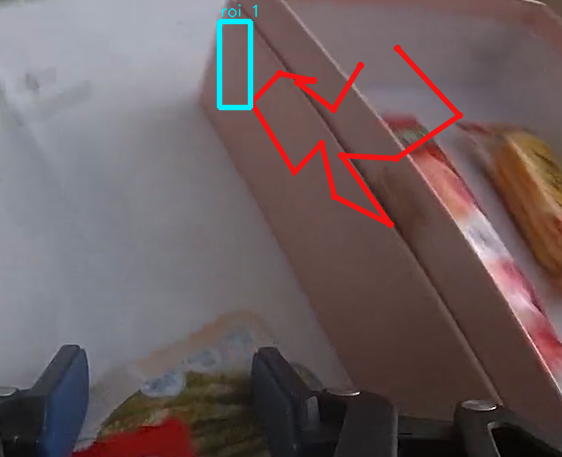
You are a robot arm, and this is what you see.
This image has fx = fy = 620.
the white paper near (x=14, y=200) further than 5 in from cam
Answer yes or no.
yes
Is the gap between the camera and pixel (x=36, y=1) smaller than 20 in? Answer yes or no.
yes
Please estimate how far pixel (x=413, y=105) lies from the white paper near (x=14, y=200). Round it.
about 8 in
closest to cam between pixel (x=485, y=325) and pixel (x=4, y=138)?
pixel (x=485, y=325)
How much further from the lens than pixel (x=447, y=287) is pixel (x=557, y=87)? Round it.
about 6 in
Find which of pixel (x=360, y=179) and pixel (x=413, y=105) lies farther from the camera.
pixel (x=413, y=105)
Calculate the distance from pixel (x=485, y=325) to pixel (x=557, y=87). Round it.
about 9 in
